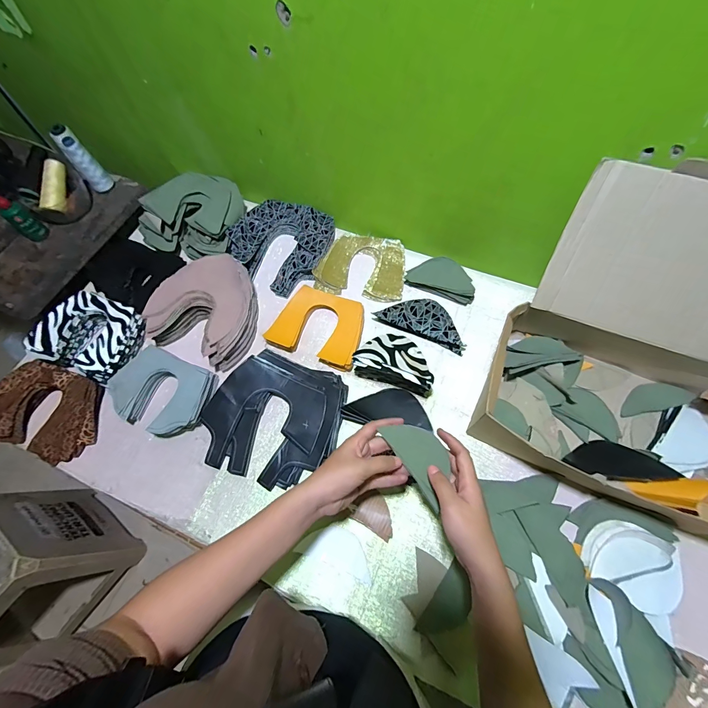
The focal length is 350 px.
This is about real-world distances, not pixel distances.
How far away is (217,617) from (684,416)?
65.7cm

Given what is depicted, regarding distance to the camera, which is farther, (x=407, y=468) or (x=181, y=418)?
(x=181, y=418)

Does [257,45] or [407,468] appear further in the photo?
[257,45]

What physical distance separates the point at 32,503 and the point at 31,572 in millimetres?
231

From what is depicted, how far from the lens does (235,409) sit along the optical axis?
55.1cm

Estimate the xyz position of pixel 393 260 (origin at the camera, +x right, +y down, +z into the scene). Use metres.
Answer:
(0.075, -0.177, 0.661)

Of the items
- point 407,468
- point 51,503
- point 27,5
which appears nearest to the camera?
point 407,468

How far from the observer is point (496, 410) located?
54.2 centimetres

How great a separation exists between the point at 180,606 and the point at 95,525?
1004mm

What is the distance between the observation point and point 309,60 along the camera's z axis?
0.464 meters

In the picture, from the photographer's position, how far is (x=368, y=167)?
59.2 centimetres

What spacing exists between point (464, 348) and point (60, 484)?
1335 mm

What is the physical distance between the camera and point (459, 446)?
401 millimetres

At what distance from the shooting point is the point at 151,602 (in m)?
0.311

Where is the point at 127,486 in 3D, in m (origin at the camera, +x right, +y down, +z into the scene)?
(-0.346, 0.202, 0.534)

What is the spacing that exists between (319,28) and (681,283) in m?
0.550

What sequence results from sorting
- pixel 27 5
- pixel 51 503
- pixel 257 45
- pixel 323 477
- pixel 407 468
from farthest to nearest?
pixel 51 503
pixel 27 5
pixel 257 45
pixel 407 468
pixel 323 477

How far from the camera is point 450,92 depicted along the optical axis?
0.431 m

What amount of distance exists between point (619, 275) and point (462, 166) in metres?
0.257

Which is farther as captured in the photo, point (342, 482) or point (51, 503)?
point (51, 503)

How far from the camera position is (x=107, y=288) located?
667 millimetres

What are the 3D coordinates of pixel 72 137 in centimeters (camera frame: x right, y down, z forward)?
(-57.0, -44.0, 71.0)

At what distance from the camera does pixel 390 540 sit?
48.5cm
